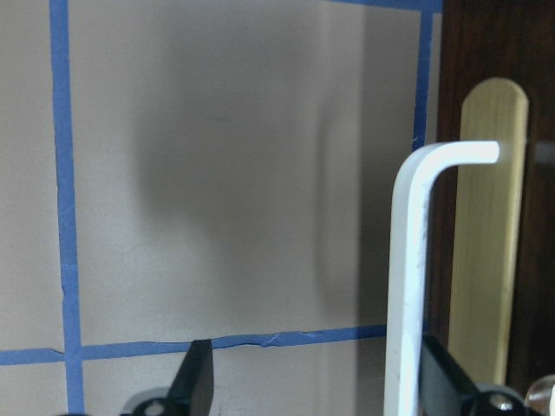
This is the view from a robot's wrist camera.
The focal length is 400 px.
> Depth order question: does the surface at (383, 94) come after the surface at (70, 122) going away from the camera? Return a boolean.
true
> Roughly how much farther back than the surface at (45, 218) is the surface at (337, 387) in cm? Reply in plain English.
The distance from the camera to the surface at (337, 387) exceeds that to the surface at (45, 218) by 6.2 centimeters.
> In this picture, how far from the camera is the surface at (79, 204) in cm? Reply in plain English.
In this image, the depth of the surface at (79, 204) is roughly 25.4 centimeters.
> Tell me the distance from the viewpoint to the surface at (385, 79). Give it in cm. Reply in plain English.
The depth of the surface at (385, 79) is 28.8 centimeters.
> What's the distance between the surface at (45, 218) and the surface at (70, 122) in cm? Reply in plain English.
The straight-line distance between the surface at (45, 218) and the surface at (70, 122) is 6.2 centimeters.
